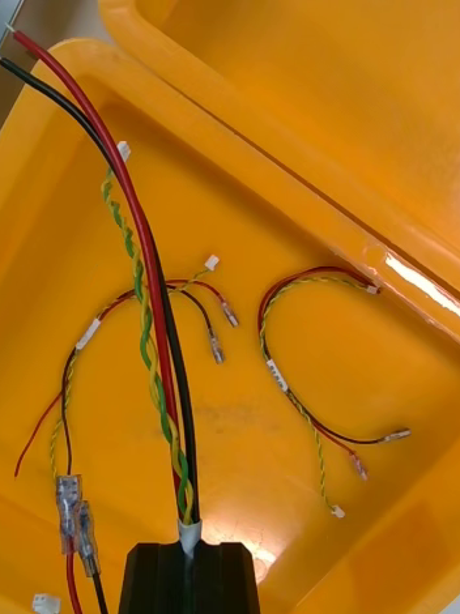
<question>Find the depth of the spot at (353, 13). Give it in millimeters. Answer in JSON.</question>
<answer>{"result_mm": 272}</answer>
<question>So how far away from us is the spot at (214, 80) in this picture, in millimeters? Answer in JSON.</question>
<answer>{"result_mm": 220}</answer>
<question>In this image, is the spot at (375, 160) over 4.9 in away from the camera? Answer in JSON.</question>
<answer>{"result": true}</answer>
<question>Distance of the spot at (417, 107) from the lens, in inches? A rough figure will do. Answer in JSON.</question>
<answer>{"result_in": 11}</answer>
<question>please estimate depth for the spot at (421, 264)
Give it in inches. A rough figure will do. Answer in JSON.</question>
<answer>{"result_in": 10}</answer>
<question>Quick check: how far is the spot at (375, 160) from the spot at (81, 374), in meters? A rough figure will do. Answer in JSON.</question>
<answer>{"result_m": 0.22}</answer>
